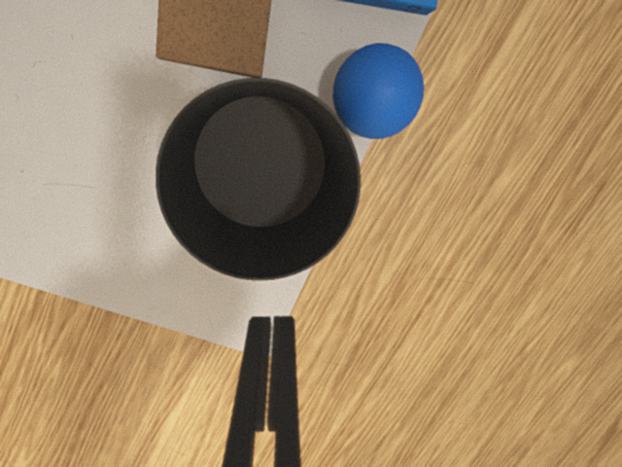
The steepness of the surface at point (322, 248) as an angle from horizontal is 89 degrees.
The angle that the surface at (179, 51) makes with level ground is 0 degrees.
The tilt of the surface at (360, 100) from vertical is 52 degrees.
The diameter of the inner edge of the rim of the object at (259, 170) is 3.3 inches.
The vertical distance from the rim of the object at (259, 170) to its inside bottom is 3.2 inches.
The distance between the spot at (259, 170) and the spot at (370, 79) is 3.5 inches.
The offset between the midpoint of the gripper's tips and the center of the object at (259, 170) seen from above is 1.2 inches.
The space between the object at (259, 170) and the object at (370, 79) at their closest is 0.4 inches.
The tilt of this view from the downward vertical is 18 degrees.
